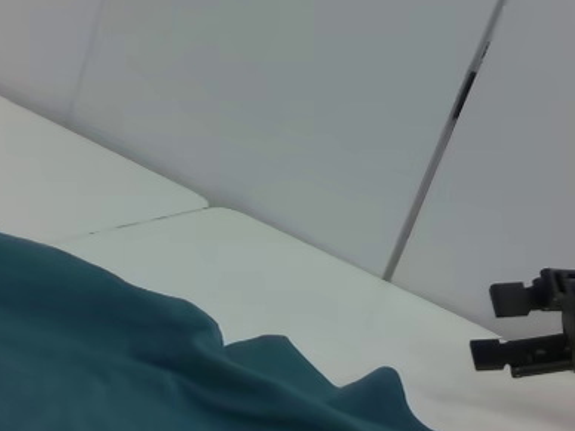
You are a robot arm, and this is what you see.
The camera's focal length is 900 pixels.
What distance is pixel x=73, y=67 from the camera at?
=> Approx. 92.9 centimeters.
Which is nearest the camera out of pixel x=279, y=31 and pixel x=95, y=332?
=> Pixel x=95, y=332.
Estimate how far from the lens pixel x=221, y=5 is.
=> Approx. 85.7 centimeters.
Tell me: pixel x=418, y=381 or pixel x=335, y=171, which is nearer the camera?
=> Pixel x=418, y=381.
Give me the depth of pixel x=196, y=176.
=> Approx. 89.2 centimeters.
If I drew a straight line from pixel x=221, y=5 to pixel x=196, y=176, how long would it be?
=> Approx. 17.0 centimeters.
